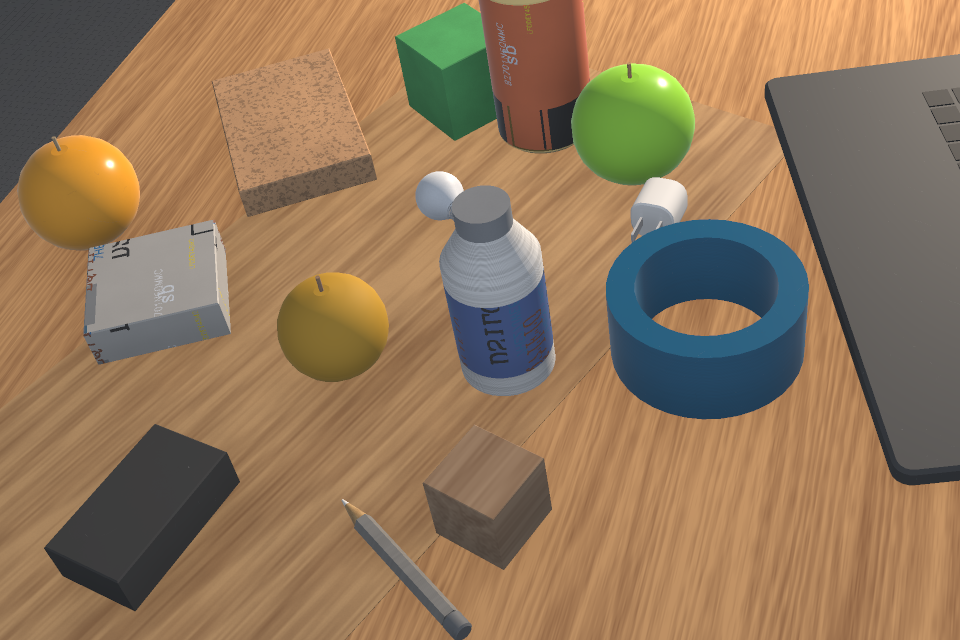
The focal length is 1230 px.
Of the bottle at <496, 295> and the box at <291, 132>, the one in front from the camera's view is the bottle.
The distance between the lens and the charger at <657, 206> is 74 centimeters.
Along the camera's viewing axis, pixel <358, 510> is 63 centimeters out.
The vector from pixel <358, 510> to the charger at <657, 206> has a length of 26 centimeters.
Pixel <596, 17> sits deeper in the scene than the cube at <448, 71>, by 13 centimeters.
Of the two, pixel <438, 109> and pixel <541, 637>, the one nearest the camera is pixel <541, 637>.
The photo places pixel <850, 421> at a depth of 64 centimeters.
